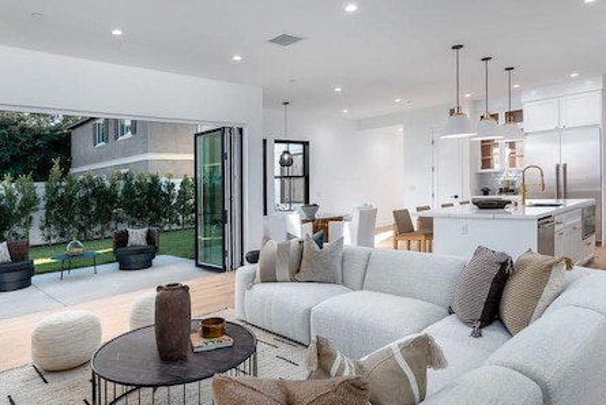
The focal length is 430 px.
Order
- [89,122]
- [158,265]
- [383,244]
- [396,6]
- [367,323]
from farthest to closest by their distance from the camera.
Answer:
[89,122], [383,244], [158,265], [396,6], [367,323]

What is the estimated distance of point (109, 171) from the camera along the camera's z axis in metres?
12.0

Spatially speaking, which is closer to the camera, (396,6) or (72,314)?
(72,314)

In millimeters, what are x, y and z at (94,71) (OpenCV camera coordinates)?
(-2516, -1575, 5093)

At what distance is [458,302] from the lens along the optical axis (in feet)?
8.78

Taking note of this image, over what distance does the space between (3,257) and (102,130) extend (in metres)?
7.48

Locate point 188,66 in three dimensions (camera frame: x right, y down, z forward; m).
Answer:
(-1.48, -1.75, 5.49)

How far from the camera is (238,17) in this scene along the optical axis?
4.04m

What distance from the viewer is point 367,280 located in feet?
11.8

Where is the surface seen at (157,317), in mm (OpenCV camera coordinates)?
(-757, 591, 2203)

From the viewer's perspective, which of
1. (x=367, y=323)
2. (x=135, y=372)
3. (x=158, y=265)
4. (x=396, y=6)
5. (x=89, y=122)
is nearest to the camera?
(x=135, y=372)

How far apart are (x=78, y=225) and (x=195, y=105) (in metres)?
5.18

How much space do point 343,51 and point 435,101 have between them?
13.7 ft

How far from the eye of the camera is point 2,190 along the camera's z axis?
8.24m

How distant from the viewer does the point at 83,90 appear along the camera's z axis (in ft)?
16.4

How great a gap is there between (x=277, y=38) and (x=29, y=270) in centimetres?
459

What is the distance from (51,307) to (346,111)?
23.0 feet

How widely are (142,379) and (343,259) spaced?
2.16 meters

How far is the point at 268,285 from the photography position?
3.78m

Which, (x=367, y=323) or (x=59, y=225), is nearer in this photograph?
(x=367, y=323)

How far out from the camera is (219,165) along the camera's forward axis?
6734 mm

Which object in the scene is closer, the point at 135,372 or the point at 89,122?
the point at 135,372

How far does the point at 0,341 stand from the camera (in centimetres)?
373
